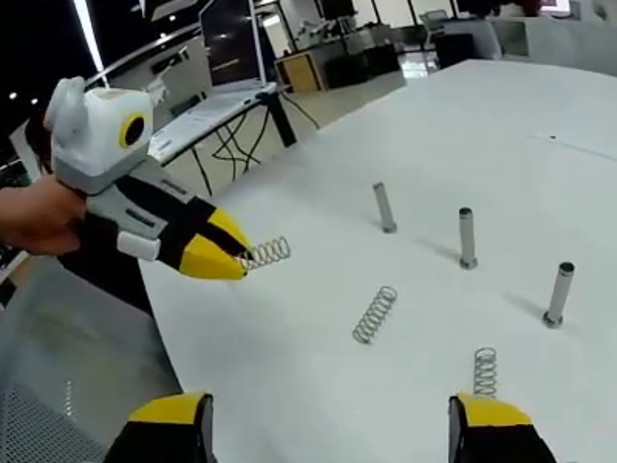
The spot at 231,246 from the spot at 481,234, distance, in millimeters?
239 mm
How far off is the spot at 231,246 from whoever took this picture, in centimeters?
25.3 cm
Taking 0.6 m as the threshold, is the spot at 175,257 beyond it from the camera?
Nope
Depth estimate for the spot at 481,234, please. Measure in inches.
11.7 in
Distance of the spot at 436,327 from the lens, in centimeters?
23.6 cm
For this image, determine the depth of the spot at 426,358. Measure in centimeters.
21.7 cm
